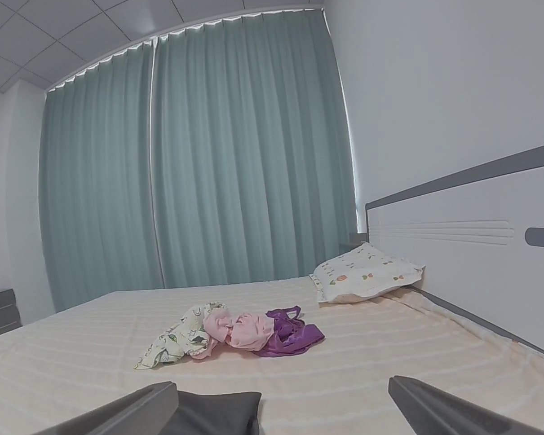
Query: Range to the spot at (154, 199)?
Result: 195.9 centimeters
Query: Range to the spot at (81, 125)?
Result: 207.6 centimeters
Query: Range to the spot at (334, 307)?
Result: 82.9 centimeters
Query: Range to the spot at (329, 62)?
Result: 193.3 centimeters
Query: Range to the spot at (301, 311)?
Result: 82.6 centimeters
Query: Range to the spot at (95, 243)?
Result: 198.3 centimeters
